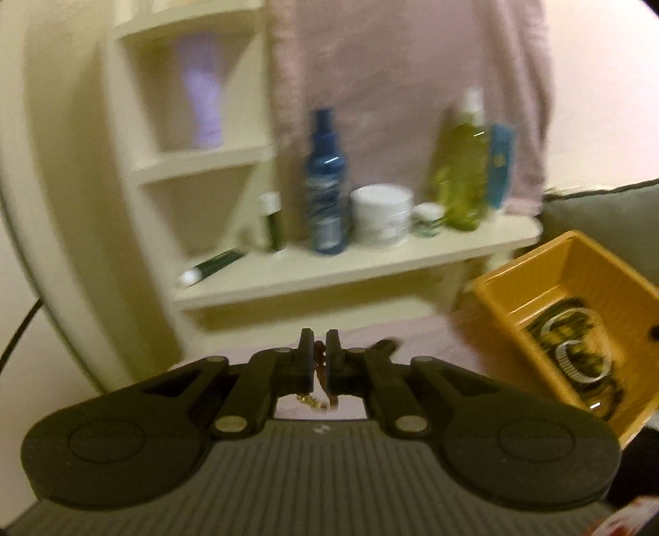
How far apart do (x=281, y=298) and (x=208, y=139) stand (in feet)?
0.77

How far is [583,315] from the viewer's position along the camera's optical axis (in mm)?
289

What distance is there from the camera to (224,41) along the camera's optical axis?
240 mm

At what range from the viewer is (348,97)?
0.29 metres

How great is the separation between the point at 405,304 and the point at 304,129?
9.98 inches

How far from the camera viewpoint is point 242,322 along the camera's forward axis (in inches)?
15.17

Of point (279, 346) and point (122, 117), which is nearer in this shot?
point (122, 117)

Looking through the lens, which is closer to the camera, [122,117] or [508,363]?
[122,117]

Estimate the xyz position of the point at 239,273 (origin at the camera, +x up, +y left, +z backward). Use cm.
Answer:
(-1.1, 8.5, -30.7)

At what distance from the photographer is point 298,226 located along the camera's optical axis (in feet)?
1.14

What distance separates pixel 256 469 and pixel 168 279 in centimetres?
25.4

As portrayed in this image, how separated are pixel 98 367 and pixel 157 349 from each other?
0.10 m

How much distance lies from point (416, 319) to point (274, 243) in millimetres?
192

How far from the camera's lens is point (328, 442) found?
0.182 feet

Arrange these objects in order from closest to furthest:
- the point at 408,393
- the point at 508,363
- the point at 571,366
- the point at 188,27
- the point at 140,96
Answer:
the point at 408,393, the point at 188,27, the point at 140,96, the point at 571,366, the point at 508,363

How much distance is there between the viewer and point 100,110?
0.24m

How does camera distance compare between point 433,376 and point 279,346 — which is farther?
point 279,346

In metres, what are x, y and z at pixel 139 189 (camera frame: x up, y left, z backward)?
(0.059, 0.147, -0.213)

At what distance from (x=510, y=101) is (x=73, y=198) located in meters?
0.57

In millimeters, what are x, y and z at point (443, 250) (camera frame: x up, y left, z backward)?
(12, -132, -322)

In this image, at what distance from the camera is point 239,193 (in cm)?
32.7

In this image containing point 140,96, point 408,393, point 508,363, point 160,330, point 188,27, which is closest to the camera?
point 408,393

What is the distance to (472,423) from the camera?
5.6cm
